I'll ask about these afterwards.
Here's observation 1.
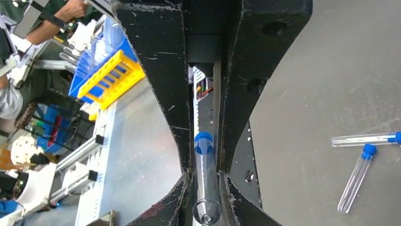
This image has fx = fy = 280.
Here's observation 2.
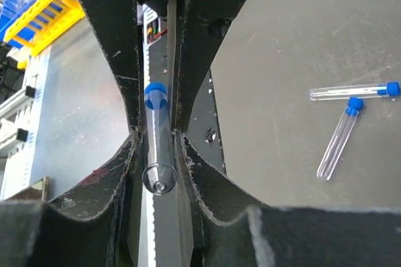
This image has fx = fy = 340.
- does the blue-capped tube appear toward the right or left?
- Right.
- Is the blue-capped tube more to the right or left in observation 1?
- Right.
